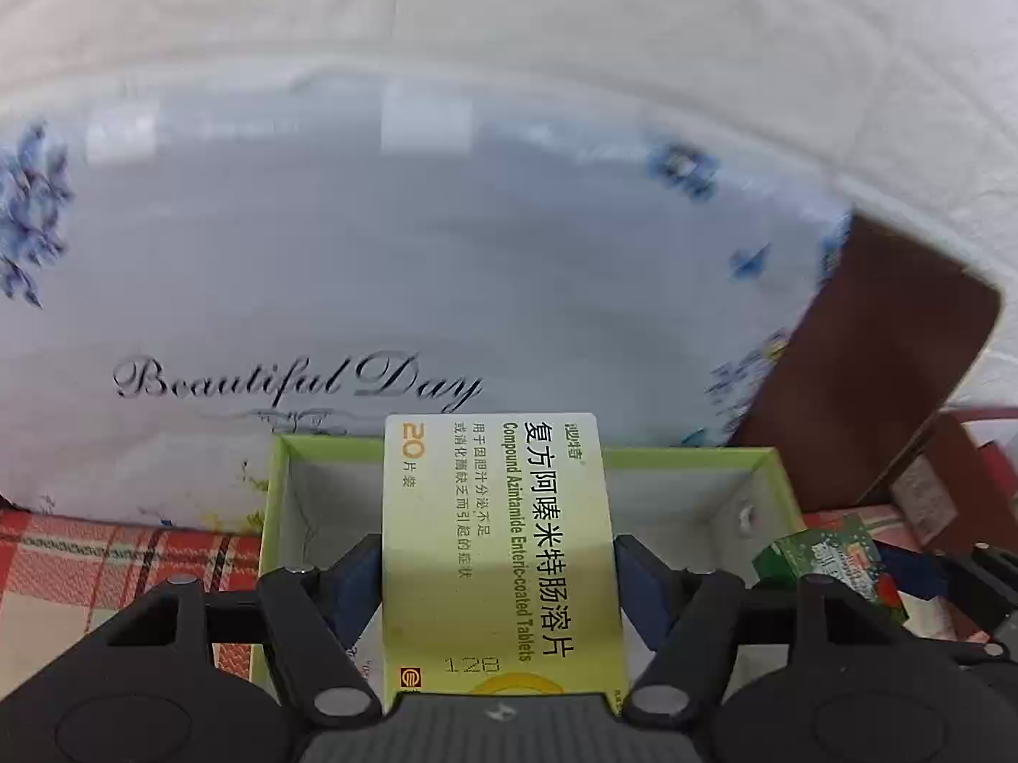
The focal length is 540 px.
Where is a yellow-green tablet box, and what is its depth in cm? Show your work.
Position in the image: (501, 554)
Edges: (382, 559), (614, 559)
Size in the image = 614 − 382 = 232 px
Physical size ≈ 6.1 cm
Depth = focal length × physical size / size in the image = 540 × 6.1 / 232 = 14.2 cm
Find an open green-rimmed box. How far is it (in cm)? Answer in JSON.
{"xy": [689, 458], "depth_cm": 28.8}
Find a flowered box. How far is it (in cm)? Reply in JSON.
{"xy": [837, 561], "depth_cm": 18.9}
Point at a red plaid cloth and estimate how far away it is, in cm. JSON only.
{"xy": [73, 576], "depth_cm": 25.1}
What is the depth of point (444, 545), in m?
0.137
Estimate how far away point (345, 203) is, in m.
0.167
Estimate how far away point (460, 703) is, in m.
0.060
